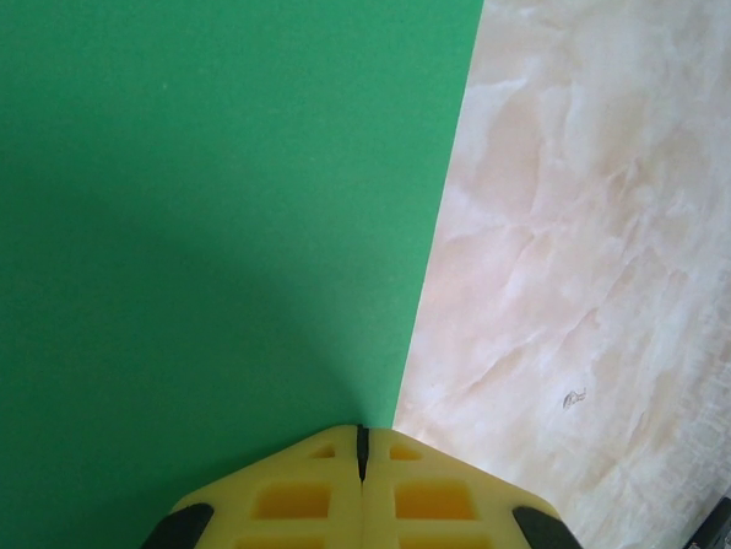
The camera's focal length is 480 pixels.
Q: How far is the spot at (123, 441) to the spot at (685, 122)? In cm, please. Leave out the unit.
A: 17.1
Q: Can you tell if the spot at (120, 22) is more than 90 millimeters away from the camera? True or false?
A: false
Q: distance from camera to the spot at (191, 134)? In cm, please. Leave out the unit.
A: 6.4
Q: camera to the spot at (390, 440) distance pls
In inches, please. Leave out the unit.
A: 3.3
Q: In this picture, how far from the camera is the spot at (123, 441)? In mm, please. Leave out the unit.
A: 69
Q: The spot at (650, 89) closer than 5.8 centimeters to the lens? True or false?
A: false
